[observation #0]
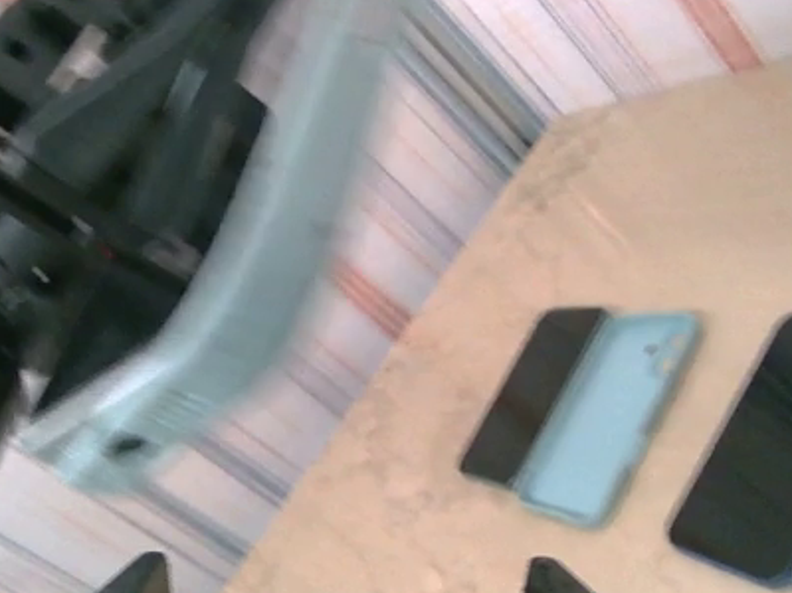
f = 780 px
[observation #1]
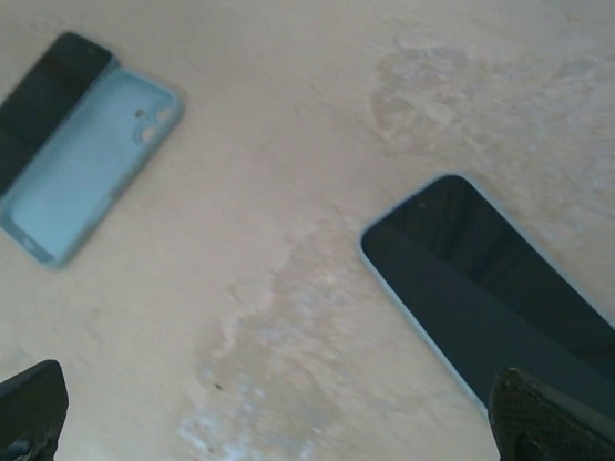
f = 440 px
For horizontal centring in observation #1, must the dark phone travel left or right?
Right.
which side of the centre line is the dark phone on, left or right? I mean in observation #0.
Right.
